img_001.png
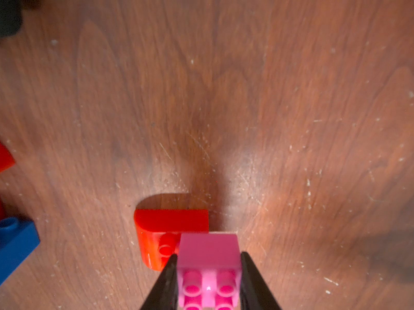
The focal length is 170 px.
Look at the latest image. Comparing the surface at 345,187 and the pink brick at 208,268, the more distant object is the surface at 345,187.
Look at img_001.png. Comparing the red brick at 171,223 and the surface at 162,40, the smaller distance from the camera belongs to the surface at 162,40.
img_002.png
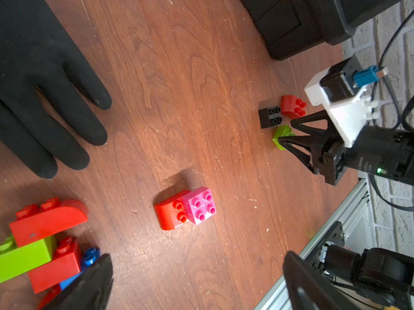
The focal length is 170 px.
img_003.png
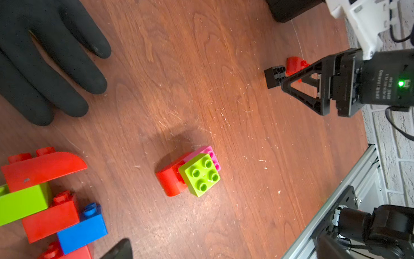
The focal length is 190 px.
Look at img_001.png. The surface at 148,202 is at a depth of 116 millimetres.
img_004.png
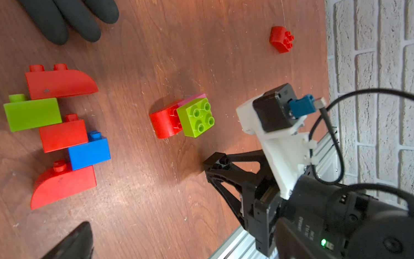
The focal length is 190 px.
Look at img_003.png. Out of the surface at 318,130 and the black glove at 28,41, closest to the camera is the black glove at 28,41.
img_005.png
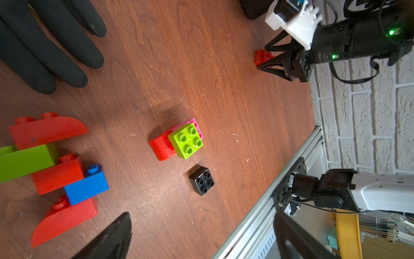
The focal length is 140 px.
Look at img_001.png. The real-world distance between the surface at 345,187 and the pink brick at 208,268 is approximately 102 millimetres.
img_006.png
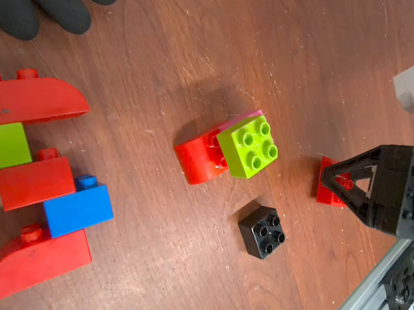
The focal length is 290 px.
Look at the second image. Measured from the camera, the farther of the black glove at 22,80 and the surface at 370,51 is the surface at 370,51.
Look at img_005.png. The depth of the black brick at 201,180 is 238 millimetres.
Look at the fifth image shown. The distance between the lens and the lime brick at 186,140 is 173 millimetres.
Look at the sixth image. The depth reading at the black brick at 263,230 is 255 millimetres.
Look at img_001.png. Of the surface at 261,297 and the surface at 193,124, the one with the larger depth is the surface at 193,124.
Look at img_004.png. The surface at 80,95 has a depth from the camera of 156 millimetres.
